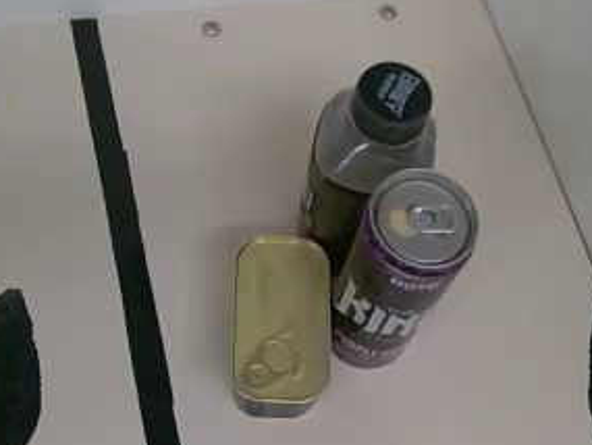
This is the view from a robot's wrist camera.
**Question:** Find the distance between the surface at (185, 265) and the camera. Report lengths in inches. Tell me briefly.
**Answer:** From where the picture was taken, the surface at (185, 265) is about 21 in away.

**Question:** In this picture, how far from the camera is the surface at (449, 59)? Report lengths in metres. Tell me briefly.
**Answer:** In this image, the depth of the surface at (449, 59) is roughly 0.64 m.

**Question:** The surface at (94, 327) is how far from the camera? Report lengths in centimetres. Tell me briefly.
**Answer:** In camera coordinates, the surface at (94, 327) has a depth of 51 cm.

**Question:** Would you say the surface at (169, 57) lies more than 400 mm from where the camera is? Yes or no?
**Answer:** Yes.

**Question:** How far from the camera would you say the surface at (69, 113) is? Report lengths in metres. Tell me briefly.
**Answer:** The distance between the lens and the surface at (69, 113) is 0.58 m.

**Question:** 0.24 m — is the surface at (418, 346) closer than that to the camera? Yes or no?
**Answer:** No.

